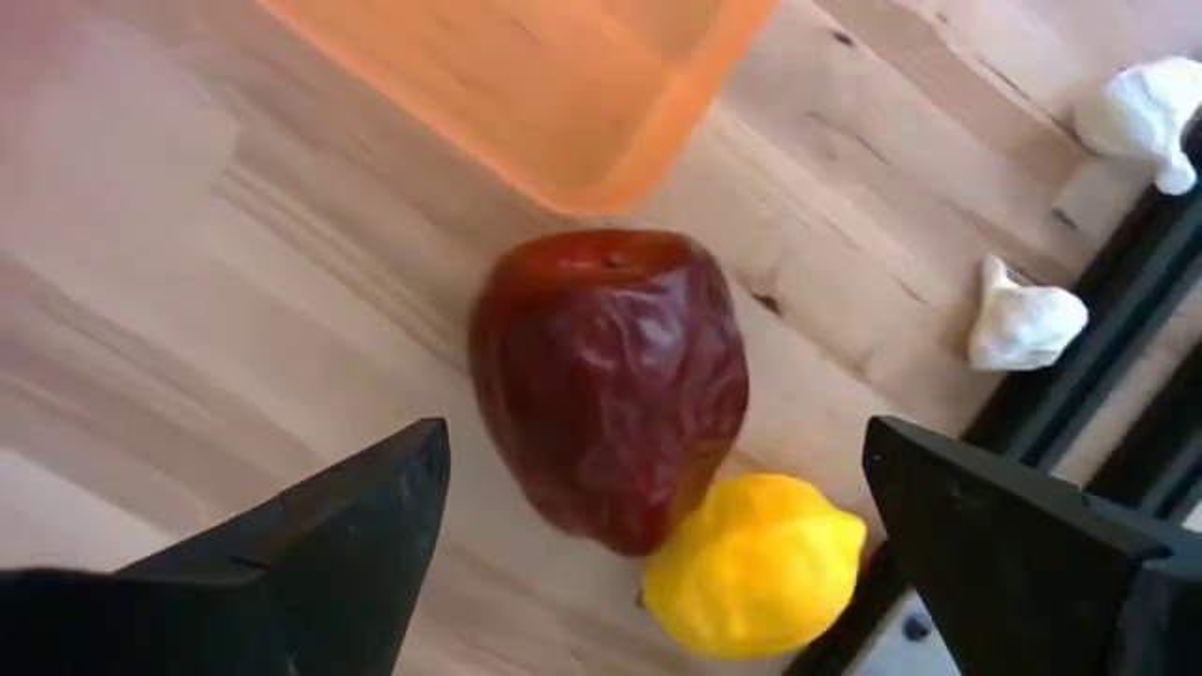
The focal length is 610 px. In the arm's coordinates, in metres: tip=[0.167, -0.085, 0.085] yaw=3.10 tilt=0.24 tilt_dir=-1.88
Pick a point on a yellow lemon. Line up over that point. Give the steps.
Yellow lemon: at (752, 566)
Going straight down, the gripper lands at: (647, 396)
Gap right in the picture: about 0.035 m
Gap up in the picture: about -0.058 m
Picture right, in the arm's axes = (cos(yaw), sin(yaw)) = (cos(3.10), sin(3.10)) = (-0.999, 0.042)
Picture up, in the arm's axes = (-sin(yaw), cos(yaw)) = (-0.042, -0.999)
Move = gap right * picture right + gap up * picture up = 0.035 * (-0.999, 0.042) + (-0.058) * (-0.042, -0.999) = (-0.033, 0.059) m
New position = tip + move = (0.167, -0.085) + (-0.033, 0.059) = (0.134, -0.026) m
Length of the move = sqrt((-0.033)^2 + 0.059^2) = 0.068 m
Lined up before the move (within 0.02 m)? 0.068 >= 0.02, so no
